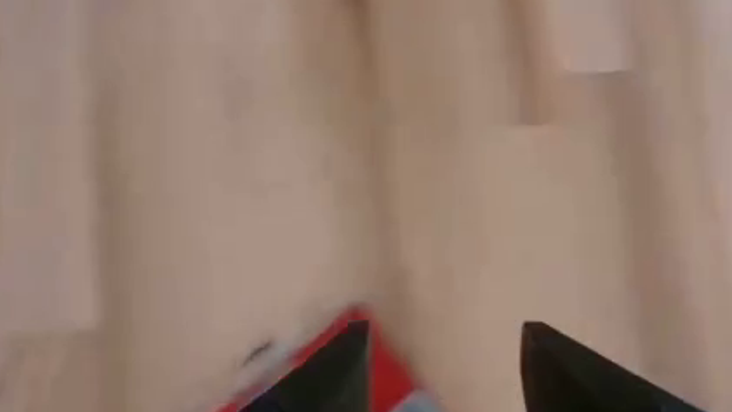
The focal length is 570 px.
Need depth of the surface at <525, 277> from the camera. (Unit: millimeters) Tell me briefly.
Depth: 269 millimeters.
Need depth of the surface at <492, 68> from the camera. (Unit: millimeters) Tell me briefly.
Depth: 293 millimeters.
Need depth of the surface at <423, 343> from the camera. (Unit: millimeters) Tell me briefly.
Depth: 260 millimeters.
